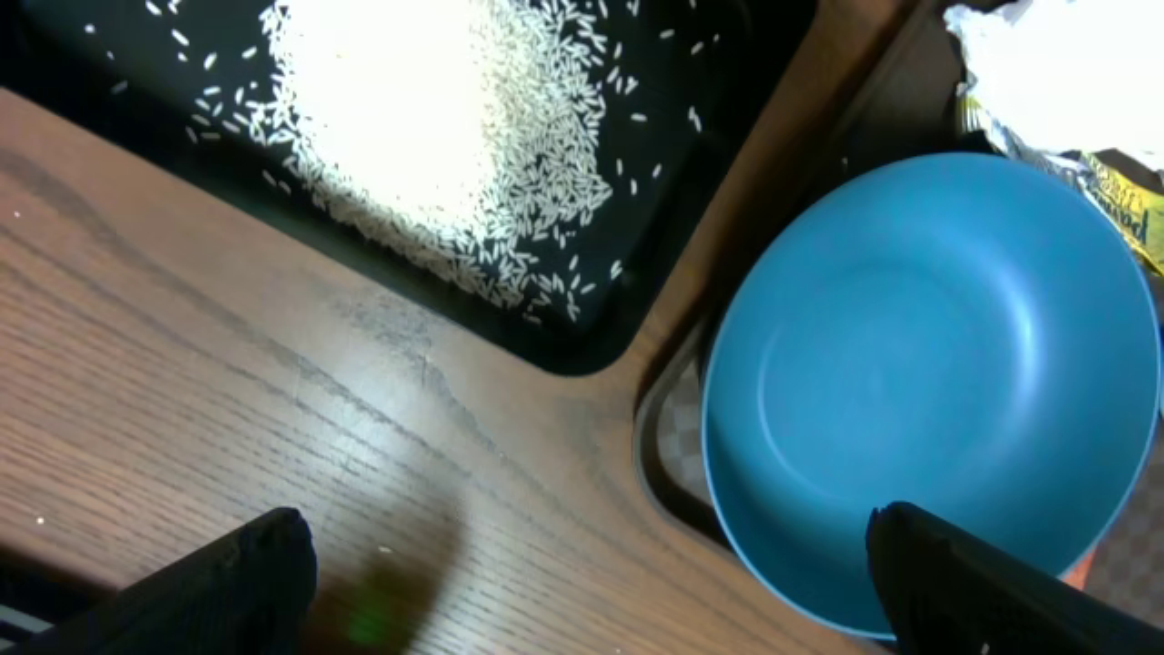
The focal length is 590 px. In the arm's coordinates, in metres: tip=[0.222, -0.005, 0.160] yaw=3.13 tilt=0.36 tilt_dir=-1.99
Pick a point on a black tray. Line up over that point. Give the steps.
Black tray: at (59, 70)
Going straight down, the gripper lands at: (529, 364)
Offset right in the picture ≈ -0.176 m
Offset up in the picture ≈ 0.114 m
Picture right, in the arm's axes = (cos(yaw), sin(yaw)) = (cos(3.13), sin(3.13)) = (-1.000, 0.012)
Picture up, in the arm's axes = (-sin(yaw), cos(yaw)) = (-0.012, -1.000)
Move = offset right × picture right + offset up × picture up = -0.176 × (-1.000, 0.012) + 0.114 × (-0.012, -1.000) = (0.175, -0.116) m
New position = tip + move = (0.222, -0.005) + (0.175, -0.116) = (0.397, -0.121) m
Distance to move = √(0.175² + (-0.116)²) = 0.210 m
Lined up already (within 0.02 m)? 0.210 ≥ 0.02, so no
